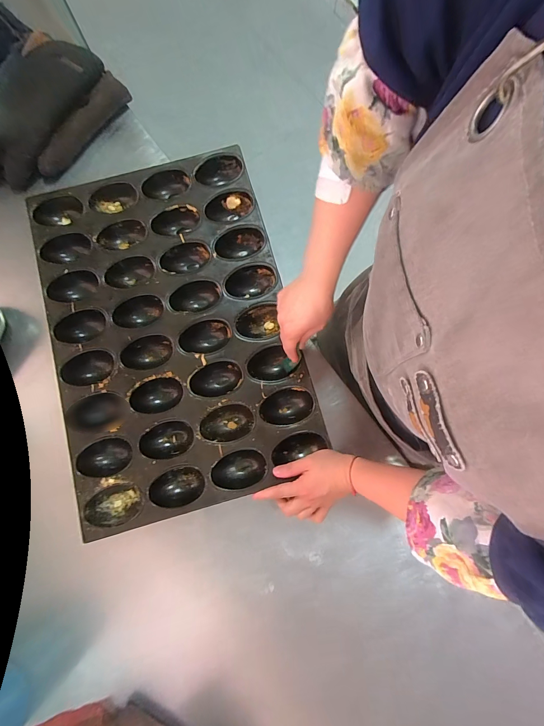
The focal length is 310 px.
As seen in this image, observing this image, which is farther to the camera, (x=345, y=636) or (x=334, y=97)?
(x=345, y=636)

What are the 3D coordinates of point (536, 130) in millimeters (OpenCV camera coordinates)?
(111, -98, 132)

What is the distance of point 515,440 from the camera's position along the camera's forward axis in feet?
0.521

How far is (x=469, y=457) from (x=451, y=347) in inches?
2.67

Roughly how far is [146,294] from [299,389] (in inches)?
12.19

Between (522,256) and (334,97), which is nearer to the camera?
(522,256)

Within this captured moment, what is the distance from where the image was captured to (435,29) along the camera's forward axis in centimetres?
20.4

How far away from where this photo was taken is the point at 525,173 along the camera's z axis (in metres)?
0.135

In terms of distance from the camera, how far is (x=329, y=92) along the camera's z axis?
291mm

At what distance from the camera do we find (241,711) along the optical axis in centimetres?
49.8

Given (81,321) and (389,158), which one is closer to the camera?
(389,158)

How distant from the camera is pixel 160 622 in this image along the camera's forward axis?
0.498 meters

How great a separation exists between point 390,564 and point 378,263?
20.05 inches

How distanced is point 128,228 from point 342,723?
910 mm

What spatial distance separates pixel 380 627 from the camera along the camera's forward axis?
0.527m

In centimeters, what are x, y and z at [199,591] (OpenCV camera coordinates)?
(-11.6, 36.6, 50.5)

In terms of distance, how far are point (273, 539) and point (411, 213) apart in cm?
50.3

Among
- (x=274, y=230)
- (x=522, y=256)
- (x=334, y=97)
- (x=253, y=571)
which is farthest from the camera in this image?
(x=274, y=230)

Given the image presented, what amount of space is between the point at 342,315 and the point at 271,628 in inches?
21.69

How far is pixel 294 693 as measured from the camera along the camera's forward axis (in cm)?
50.6

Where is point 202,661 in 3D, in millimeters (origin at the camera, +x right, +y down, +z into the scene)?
(-109, 470, 497)

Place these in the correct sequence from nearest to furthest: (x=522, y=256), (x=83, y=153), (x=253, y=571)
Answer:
(x=522, y=256)
(x=253, y=571)
(x=83, y=153)

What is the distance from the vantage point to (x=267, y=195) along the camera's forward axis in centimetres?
146.3
